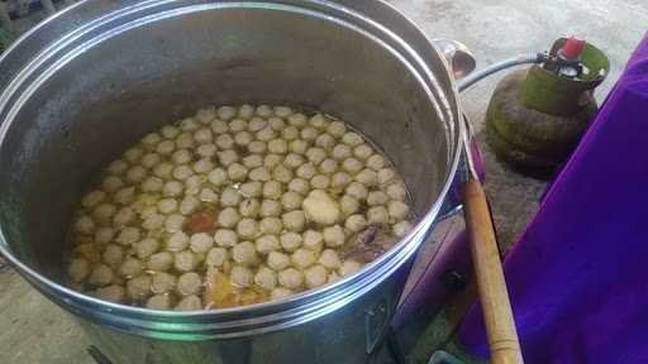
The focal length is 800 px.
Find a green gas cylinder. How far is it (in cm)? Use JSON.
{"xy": [546, 108], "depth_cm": 181.1}
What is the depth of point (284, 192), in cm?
164.9
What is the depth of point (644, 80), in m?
1.142
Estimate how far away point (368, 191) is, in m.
1.656
